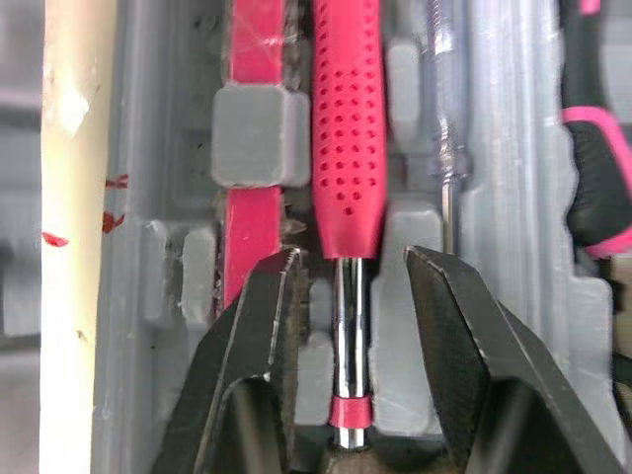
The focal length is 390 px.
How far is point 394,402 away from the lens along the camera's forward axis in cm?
10.5

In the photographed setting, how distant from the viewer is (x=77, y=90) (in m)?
0.13

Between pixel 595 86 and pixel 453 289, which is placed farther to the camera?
pixel 595 86

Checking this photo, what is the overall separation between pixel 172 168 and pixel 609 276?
4.98 inches

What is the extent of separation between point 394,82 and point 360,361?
0.260 ft

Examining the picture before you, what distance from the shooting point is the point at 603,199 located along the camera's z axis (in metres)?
0.10

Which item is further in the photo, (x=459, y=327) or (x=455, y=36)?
(x=455, y=36)

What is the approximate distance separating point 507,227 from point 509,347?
0.160ft

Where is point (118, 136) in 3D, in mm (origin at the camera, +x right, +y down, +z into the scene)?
(-56, -29, 110)

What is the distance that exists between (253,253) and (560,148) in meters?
0.09

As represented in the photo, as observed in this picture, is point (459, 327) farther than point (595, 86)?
No

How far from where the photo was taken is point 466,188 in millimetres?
104

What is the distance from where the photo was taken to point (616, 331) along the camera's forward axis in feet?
0.33

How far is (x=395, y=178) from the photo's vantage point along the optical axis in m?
0.11

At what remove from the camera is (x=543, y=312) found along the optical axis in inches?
3.87

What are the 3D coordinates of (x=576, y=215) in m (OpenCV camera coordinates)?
(0.069, -0.006, 0.101)

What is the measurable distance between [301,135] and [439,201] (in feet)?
0.14

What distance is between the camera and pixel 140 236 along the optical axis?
0.11m

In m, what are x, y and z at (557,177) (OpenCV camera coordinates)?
(0.062, -0.015, 0.098)

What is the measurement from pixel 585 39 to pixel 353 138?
68mm

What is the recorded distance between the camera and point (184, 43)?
119 millimetres
